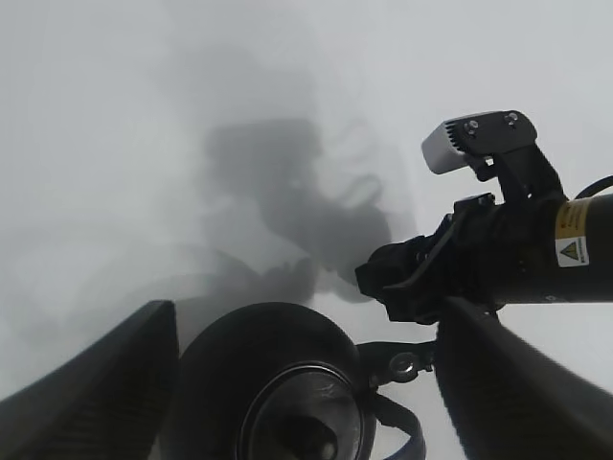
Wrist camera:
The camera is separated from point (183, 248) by 332 mm.
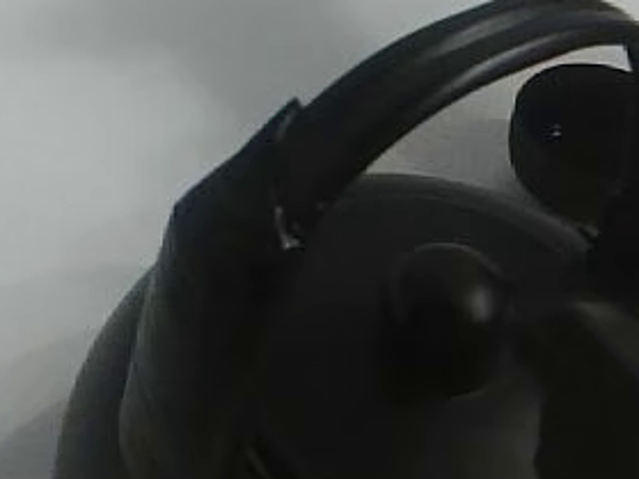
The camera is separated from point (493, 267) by 199 mm.
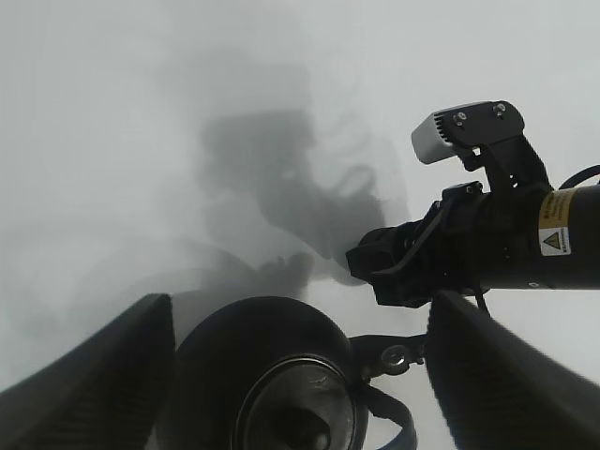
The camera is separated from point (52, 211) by 297 mm.
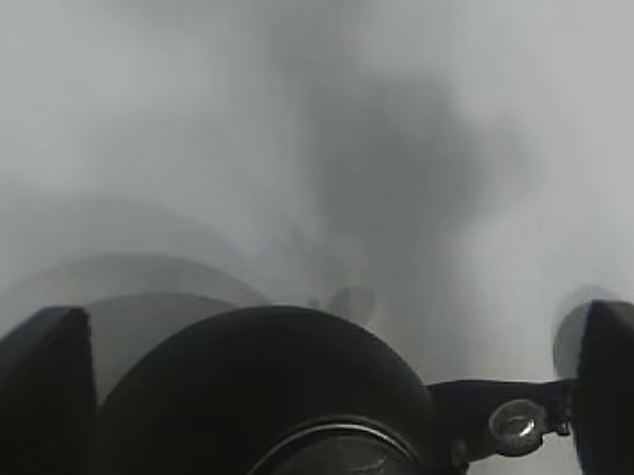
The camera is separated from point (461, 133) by 409 mm.
